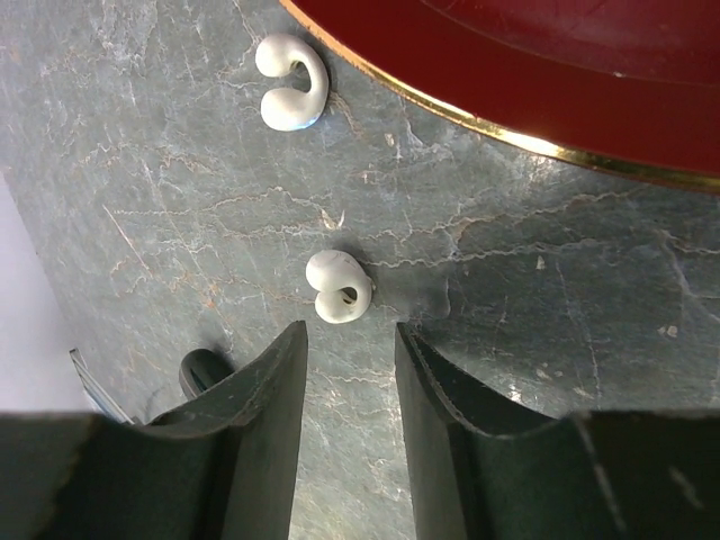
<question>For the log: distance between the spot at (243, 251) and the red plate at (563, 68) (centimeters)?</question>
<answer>15.7 centimeters</answer>
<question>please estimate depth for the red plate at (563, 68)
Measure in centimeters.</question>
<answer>8.2 centimeters</answer>
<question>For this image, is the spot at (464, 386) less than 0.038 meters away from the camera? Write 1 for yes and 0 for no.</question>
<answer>0</answer>
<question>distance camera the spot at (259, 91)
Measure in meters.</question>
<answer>0.155 meters</answer>
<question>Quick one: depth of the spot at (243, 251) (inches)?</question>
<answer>8.1 inches</answer>
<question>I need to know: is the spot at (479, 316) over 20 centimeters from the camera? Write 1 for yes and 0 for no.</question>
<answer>0</answer>
